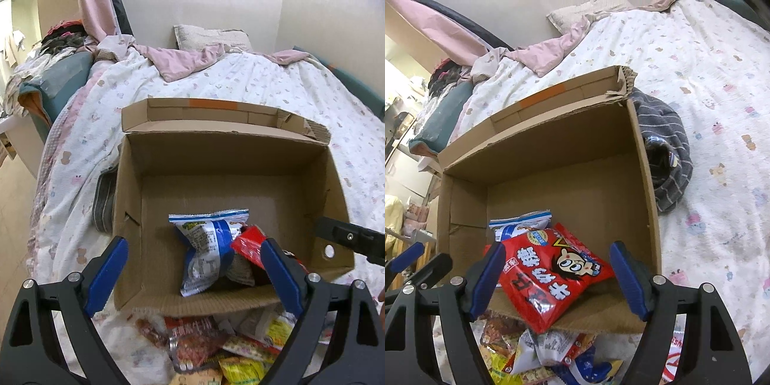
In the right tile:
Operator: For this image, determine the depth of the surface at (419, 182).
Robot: 183.5 cm
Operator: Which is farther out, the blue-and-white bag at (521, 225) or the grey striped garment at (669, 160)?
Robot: The blue-and-white bag
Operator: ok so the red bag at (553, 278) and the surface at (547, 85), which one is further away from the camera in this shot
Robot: The surface at (547, 85)
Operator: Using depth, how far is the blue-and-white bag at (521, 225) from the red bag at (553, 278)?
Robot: 8.9 cm
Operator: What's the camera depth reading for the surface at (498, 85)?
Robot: 52.8 cm
